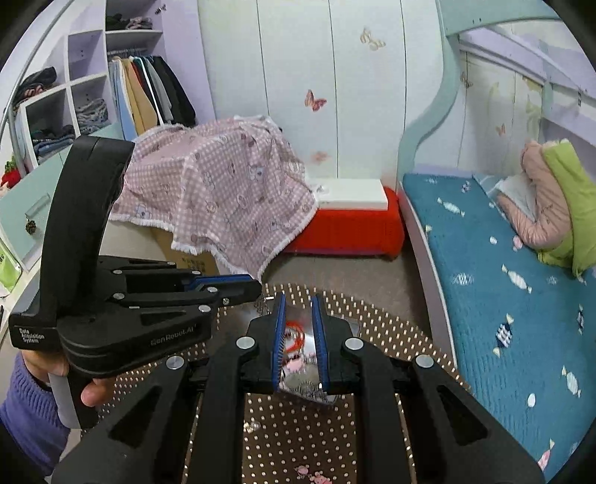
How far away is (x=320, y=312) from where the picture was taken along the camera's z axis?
3.97 inches

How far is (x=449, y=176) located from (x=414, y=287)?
0.74 meters

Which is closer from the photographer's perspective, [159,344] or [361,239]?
[159,344]

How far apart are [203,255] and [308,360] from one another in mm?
828

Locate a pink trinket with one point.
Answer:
(320, 480)

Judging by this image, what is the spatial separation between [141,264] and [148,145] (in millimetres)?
1037

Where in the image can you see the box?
[298,386]

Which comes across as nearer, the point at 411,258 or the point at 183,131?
the point at 183,131

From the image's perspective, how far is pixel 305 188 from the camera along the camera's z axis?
1170 mm

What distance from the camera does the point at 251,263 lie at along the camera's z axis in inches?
40.02

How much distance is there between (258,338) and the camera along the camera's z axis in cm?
8.6

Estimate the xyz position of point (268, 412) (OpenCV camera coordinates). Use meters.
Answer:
(-0.033, 0.191, 0.206)

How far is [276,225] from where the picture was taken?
116.9cm

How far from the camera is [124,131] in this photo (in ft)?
2.44

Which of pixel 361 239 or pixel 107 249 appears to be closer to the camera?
pixel 107 249

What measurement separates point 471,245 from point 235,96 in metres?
1.45

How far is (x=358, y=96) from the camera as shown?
1.05 meters

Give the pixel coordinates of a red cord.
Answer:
(293, 335)

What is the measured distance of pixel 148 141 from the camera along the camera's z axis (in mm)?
845

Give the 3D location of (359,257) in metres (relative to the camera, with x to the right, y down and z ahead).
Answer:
(0.376, 0.087, 1.358)
